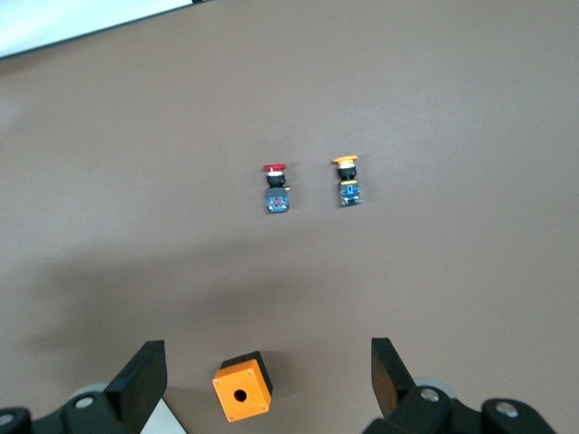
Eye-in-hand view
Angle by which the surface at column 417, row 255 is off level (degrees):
0
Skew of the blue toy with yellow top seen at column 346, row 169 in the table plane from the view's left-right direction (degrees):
84
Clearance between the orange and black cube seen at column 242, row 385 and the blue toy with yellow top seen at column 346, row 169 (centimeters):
29.5
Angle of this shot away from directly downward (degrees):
8
